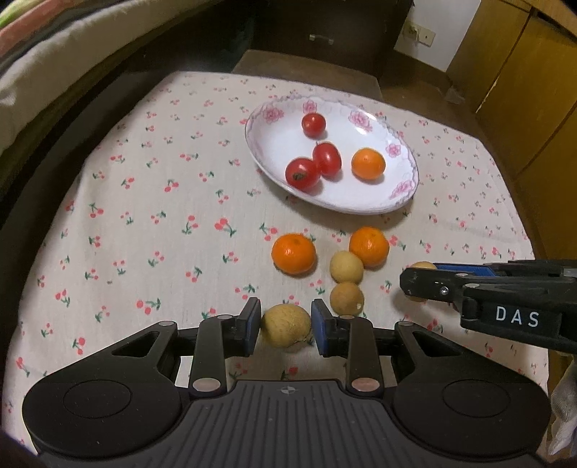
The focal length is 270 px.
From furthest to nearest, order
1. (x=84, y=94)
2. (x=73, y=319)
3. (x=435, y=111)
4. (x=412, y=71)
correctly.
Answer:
1. (x=412, y=71)
2. (x=435, y=111)
3. (x=84, y=94)
4. (x=73, y=319)

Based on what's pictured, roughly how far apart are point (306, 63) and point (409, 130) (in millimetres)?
252

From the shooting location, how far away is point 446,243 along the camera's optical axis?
0.258 metres

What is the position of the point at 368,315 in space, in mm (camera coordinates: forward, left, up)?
(207, -65, -59)

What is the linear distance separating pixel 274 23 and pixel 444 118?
2.753ft

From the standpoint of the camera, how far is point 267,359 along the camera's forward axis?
177 millimetres

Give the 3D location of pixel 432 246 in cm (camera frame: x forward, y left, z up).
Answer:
(25.3, -15.1, -0.3)

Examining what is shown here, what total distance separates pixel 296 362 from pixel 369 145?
0.838 ft

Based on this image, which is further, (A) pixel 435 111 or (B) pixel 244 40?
(A) pixel 435 111

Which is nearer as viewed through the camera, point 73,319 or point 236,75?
point 73,319

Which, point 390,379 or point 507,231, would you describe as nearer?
point 390,379

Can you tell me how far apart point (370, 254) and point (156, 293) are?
0.555ft

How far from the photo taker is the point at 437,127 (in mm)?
374

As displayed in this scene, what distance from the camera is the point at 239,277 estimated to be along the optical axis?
0.669 feet

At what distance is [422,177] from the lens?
0.306 meters

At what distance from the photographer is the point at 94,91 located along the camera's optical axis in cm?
21.2

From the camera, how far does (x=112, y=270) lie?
181 mm

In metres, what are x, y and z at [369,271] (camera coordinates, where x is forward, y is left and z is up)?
(0.226, -0.071, -0.024)

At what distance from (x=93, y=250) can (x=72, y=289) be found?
0.038 meters

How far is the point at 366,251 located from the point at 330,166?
91 mm

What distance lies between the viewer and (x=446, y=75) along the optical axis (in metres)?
1.077

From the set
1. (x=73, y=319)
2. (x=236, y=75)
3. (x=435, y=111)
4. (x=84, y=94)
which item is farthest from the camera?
(x=435, y=111)

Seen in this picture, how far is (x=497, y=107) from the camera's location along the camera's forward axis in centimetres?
71.9
